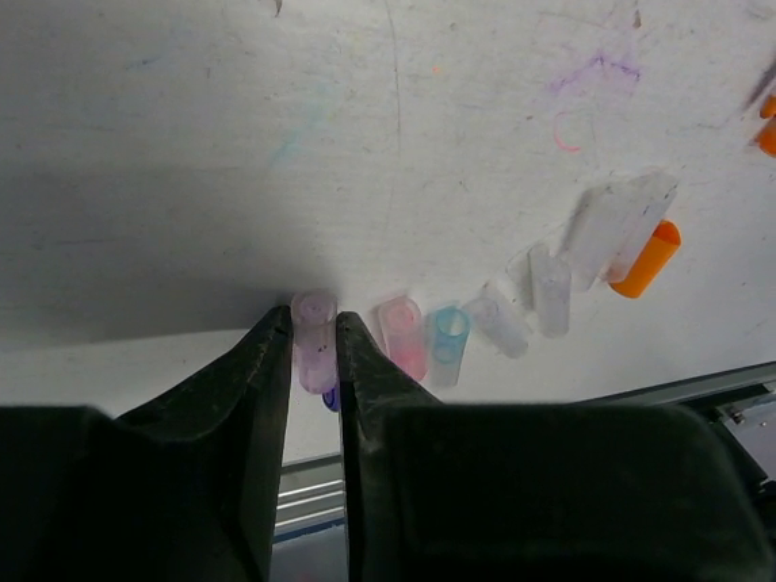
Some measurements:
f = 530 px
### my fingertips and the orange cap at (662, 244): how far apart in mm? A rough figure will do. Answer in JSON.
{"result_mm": 122}

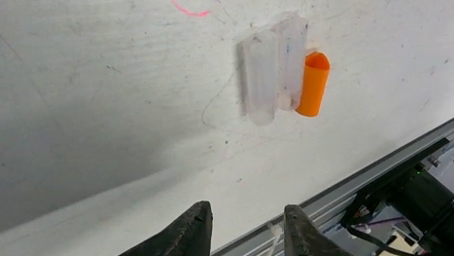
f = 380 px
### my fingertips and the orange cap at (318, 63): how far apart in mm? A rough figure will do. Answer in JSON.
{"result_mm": 73}

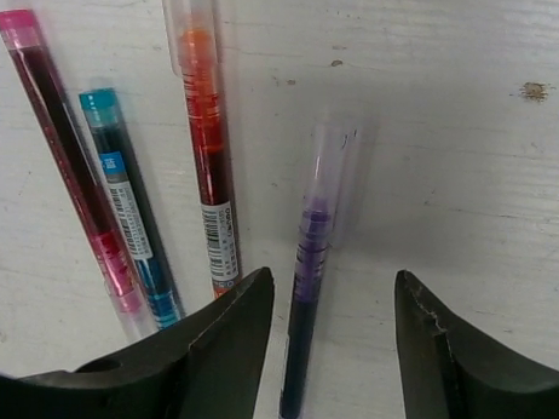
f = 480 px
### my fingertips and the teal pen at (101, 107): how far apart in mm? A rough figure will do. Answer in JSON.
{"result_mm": 93}

